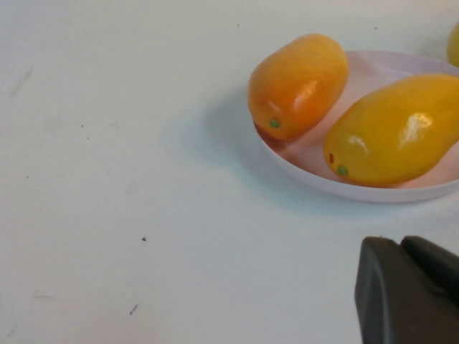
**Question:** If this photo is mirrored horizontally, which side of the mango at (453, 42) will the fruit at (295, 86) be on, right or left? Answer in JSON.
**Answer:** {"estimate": "right"}

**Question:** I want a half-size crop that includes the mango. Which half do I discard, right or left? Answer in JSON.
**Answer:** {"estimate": "left"}

